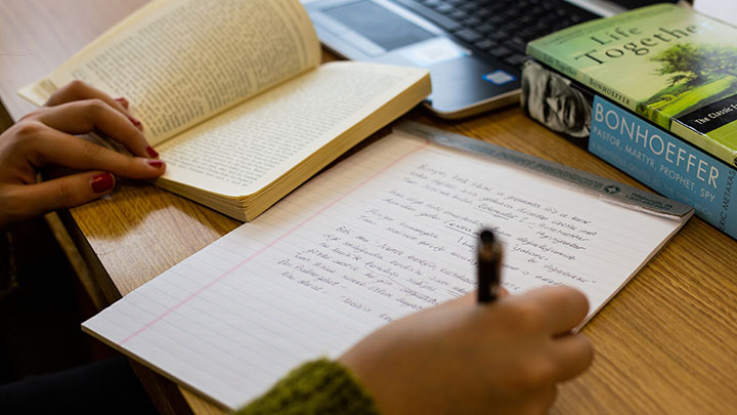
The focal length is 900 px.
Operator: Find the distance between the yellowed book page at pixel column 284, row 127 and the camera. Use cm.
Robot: 60.0cm.
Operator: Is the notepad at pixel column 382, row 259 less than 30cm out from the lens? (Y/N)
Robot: N.
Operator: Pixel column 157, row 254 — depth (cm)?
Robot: 52.4cm.
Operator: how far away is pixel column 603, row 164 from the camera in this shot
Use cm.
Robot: 56.9cm.
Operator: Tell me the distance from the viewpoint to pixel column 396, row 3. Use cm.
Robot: 77.4cm.
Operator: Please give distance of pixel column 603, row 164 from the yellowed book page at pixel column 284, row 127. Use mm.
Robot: 209mm.
